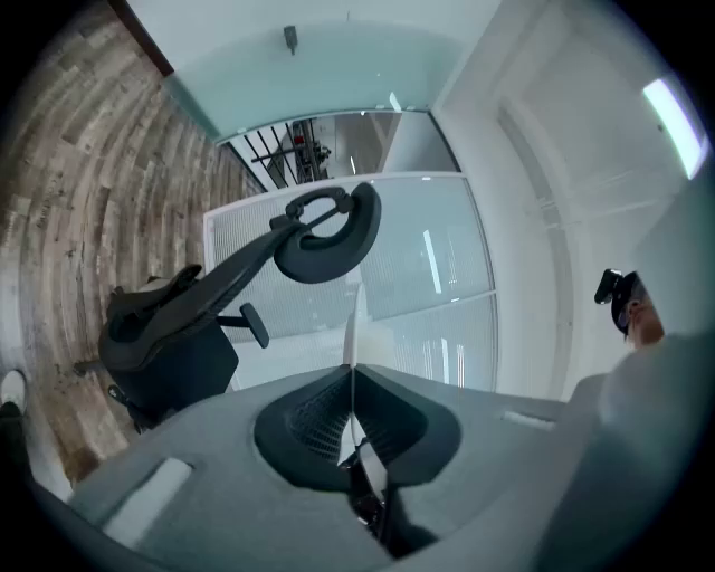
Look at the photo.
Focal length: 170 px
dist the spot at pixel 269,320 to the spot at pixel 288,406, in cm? 56.4 cm
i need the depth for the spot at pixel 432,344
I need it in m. 0.597 m
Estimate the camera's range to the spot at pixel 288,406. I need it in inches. 2.4 in
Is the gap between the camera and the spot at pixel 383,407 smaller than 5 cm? Nope
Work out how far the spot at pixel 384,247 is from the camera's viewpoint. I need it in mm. 570 mm
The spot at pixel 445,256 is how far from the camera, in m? 0.593 m
